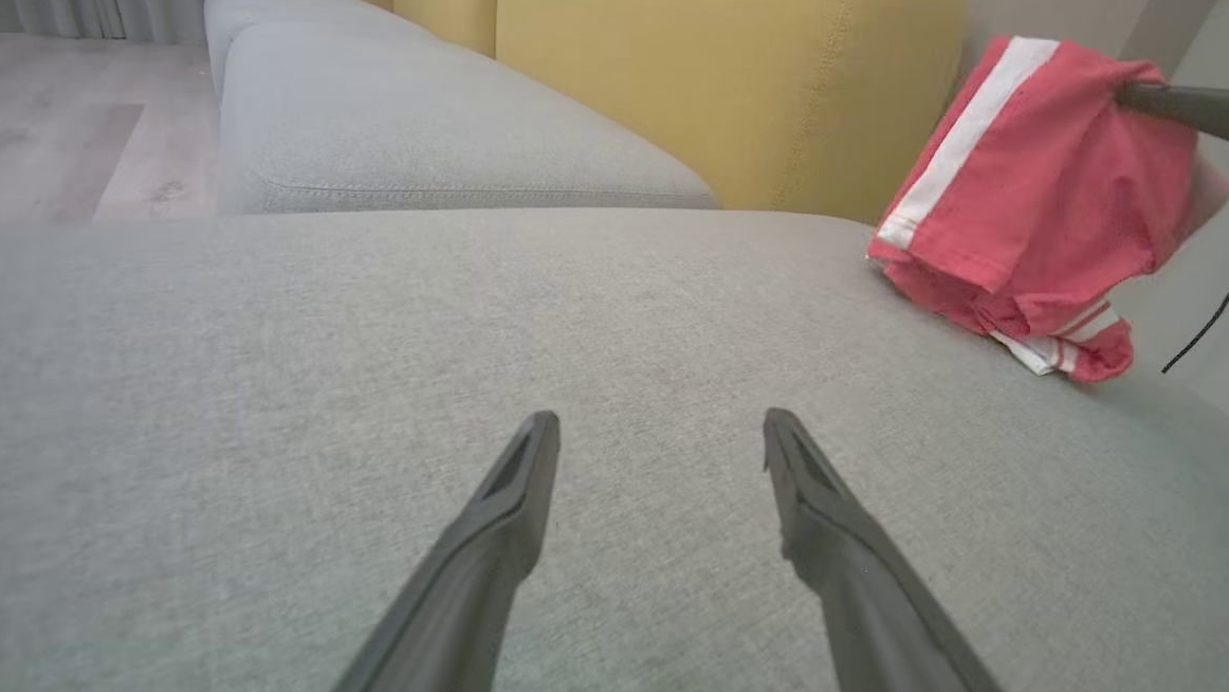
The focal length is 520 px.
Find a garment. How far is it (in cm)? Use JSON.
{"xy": [1039, 194], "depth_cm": 29.7}
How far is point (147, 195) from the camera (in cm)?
105.8
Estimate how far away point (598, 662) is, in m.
0.123
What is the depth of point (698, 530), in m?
0.159
